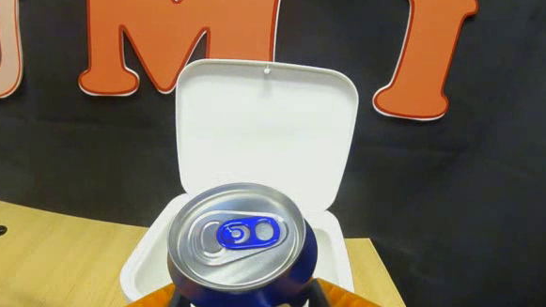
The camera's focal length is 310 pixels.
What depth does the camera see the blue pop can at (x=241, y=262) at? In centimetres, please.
It's 10 centimetres away.
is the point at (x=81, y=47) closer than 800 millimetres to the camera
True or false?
true
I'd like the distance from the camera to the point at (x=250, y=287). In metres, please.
Looks like 0.09 metres.
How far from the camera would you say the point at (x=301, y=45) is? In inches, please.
Its depth is about 15 inches.
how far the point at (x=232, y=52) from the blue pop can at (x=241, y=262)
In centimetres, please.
Looks like 35 centimetres.
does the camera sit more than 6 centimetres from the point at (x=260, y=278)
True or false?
true
